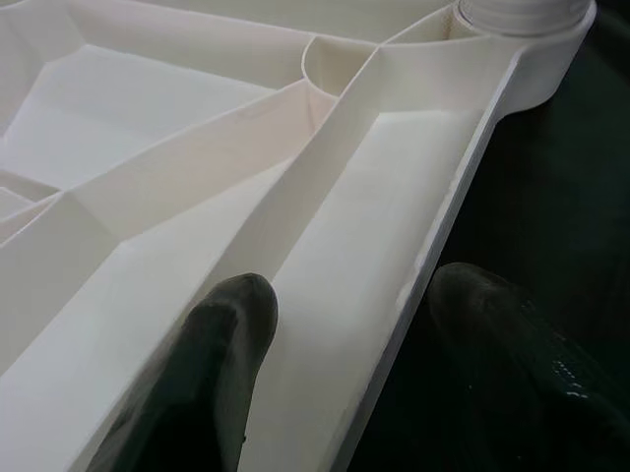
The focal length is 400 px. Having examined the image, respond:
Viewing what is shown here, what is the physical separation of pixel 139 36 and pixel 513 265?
9.42 inches

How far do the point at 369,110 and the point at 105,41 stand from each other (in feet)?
0.60

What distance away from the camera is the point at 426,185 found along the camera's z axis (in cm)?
16.2

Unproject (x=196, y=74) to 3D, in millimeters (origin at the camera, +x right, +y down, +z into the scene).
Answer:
(-69, -92, 226)

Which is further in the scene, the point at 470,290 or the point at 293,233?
the point at 293,233

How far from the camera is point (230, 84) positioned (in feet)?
0.71

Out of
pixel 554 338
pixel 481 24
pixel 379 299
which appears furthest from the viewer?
pixel 481 24

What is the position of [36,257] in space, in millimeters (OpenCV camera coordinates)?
(-100, 7, 142)

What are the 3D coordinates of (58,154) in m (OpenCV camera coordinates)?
(-0.128, -0.041, 0.196)

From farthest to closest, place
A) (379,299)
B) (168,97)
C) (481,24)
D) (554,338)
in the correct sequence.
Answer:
(168,97)
(481,24)
(379,299)
(554,338)

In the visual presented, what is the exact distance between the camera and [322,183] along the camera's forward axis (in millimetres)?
163

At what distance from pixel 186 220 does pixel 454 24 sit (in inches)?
5.76

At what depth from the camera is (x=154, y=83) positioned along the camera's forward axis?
22.6 cm

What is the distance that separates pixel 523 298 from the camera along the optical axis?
0.08 metres

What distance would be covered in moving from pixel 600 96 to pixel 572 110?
18 millimetres

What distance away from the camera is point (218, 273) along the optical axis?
122 mm

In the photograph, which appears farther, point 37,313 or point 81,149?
point 81,149

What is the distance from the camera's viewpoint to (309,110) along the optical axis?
0.18 m

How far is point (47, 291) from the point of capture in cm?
14.5

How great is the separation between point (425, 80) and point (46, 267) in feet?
0.56

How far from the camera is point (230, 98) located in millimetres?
207

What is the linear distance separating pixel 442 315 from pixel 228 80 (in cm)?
18.1

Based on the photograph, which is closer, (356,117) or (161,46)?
(356,117)
